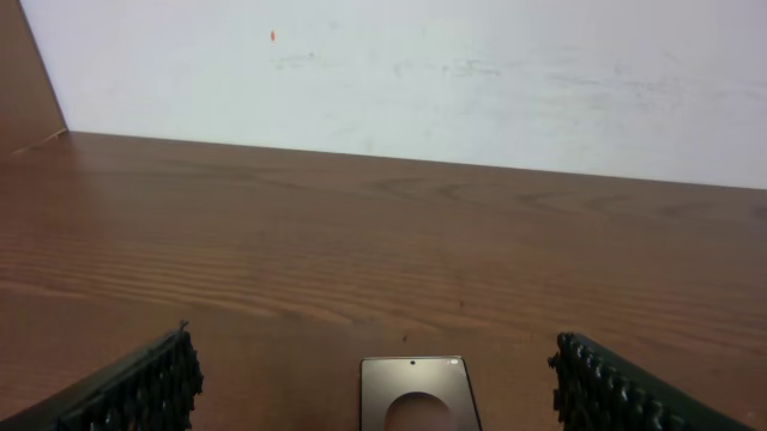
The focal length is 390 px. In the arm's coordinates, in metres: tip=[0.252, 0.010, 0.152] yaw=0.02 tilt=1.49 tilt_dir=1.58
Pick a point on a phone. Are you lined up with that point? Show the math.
Phone: at (416, 395)
Where the gripper would land if it went straight down: below the image
Error right in the image ≈ 0.032 m
Error up in the image ≈ 0.097 m
Image right, in the arm's axes = (cos(yaw), sin(yaw)) = (cos(0.02), sin(0.02)) = (1.000, 0.020)
Image up, in the arm's axes = (-sin(yaw), cos(yaw)) = (-0.020, 1.000)
Move = error right * image right + error up * image up = 0.032 * (1.000, 0.020) + 0.097 * (-0.020, 1.000) = (0.030, 0.098) m
Target = tip + move = (0.252, 0.010) + (0.030, 0.098) = (0.282, 0.108) m
Length of the move = sqrt(0.030^2 + 0.098^2) = 0.102 m
Lined up (within 0.02 m)? 0.102 >= 0.02, so no
